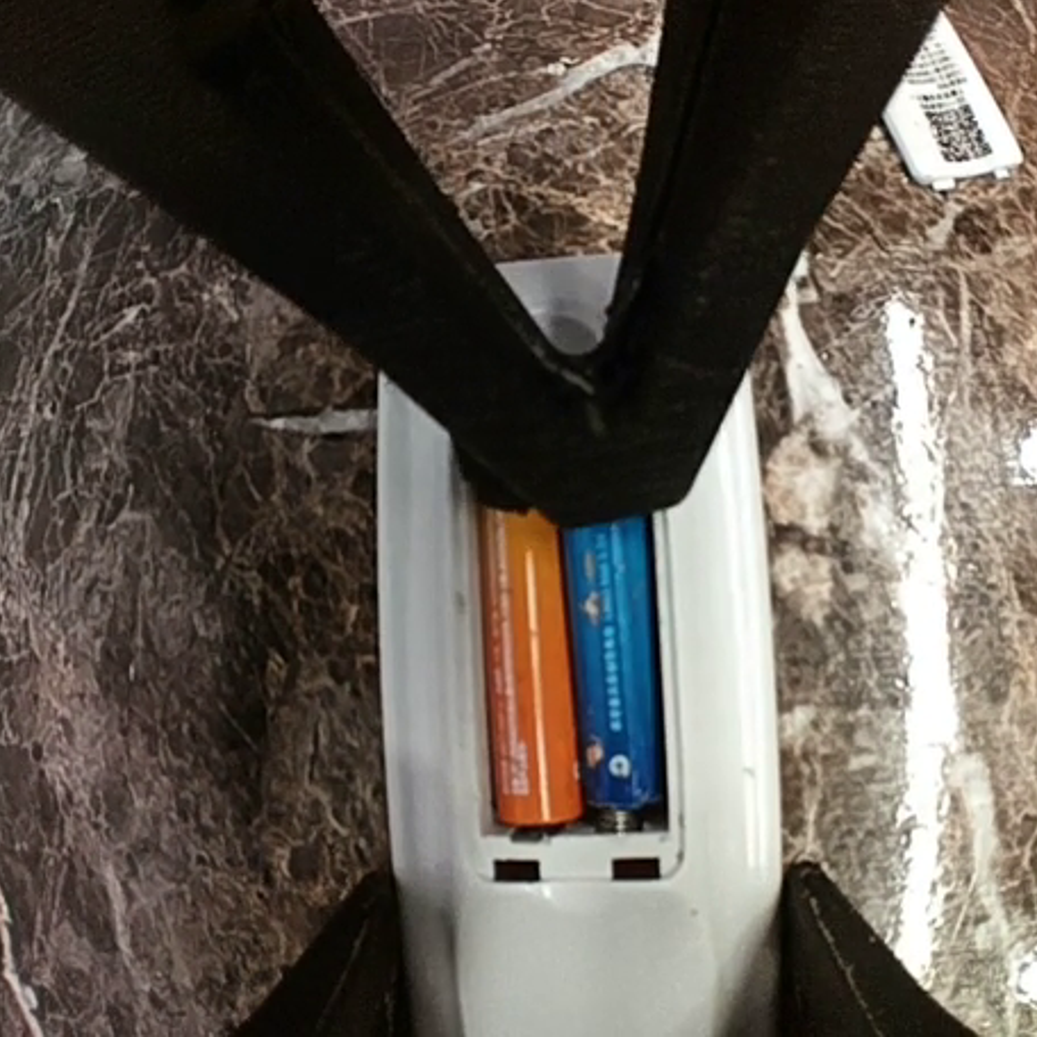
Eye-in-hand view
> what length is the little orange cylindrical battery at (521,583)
0.036 meters
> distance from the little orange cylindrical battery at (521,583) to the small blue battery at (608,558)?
0.010 meters
